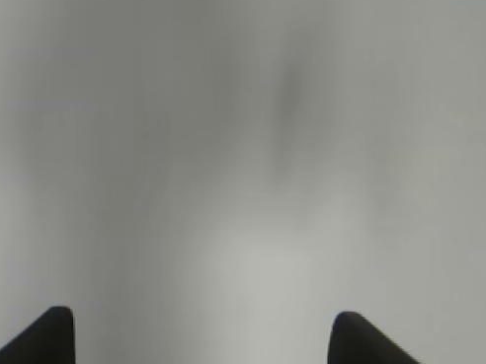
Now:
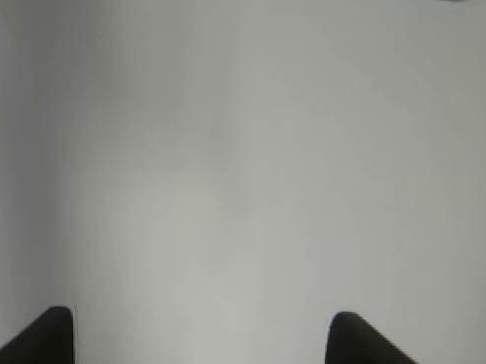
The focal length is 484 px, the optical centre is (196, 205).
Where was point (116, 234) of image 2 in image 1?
out of view
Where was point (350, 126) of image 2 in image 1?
out of view
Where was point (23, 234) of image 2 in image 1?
out of view
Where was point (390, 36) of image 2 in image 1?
out of view
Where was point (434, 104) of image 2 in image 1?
out of view
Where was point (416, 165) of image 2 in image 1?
out of view
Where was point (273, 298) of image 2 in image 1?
out of view
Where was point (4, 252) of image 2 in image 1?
out of view
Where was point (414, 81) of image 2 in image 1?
out of view
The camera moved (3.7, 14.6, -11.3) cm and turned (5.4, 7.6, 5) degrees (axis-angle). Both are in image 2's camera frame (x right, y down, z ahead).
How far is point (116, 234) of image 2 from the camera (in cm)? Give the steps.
In image 1: out of view, so can't triangulate
Depth by eye ~ 33.7 cm
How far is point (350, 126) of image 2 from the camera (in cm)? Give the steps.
In image 1: out of view, so can't triangulate
Depth by eye ~ 34.5 cm
